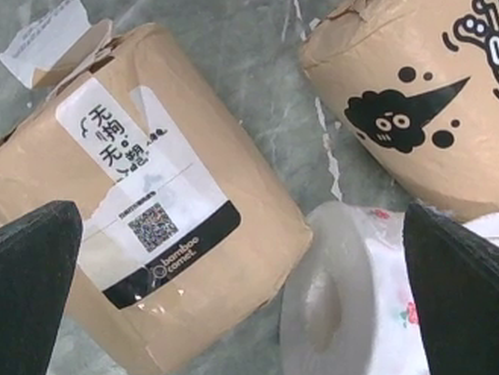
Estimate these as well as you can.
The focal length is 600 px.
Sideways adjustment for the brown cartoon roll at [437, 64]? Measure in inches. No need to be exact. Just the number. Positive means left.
-3
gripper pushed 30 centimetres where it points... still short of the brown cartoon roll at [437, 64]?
no
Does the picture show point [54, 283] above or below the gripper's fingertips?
below
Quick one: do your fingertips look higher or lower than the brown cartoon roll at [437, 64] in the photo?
lower
